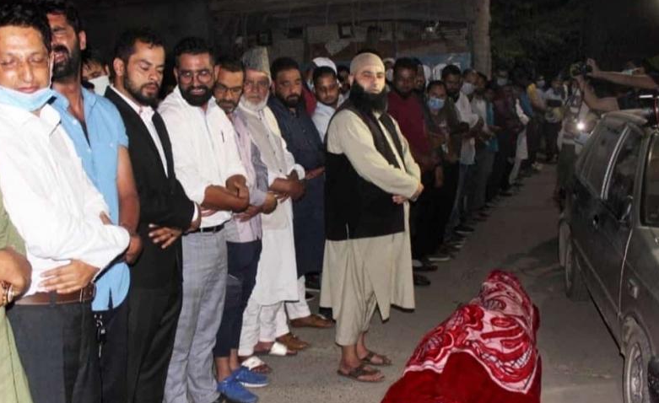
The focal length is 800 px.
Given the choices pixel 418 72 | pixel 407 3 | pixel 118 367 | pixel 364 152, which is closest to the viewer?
pixel 118 367

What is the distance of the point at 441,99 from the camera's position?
10.2 m

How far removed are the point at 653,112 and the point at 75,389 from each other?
13.0ft

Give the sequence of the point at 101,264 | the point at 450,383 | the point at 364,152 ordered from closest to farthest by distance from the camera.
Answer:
the point at 101,264 < the point at 450,383 < the point at 364,152

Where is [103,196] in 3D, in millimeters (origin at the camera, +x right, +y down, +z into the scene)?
(-997, -24, 3532)

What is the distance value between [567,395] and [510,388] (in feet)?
4.66

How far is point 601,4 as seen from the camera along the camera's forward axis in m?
27.5

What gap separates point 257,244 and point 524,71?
14439 millimetres

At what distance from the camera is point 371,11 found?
17.4 m

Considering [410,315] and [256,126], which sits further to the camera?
[410,315]

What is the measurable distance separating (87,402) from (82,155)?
105 cm

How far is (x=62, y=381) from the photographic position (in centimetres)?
290

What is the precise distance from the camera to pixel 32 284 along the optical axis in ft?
9.24

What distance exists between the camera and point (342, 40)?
1720 centimetres

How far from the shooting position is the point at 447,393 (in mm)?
4362

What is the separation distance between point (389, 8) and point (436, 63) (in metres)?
1.71

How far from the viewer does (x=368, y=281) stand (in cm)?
574

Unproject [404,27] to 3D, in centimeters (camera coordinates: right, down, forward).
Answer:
(161, -373, 1720)

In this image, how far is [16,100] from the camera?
9.15 feet

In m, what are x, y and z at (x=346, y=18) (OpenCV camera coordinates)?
(0.37, -3.96, 17.41)

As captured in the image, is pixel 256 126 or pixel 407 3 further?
pixel 407 3

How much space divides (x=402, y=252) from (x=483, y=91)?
8064 mm

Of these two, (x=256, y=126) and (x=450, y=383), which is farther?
(x=256, y=126)
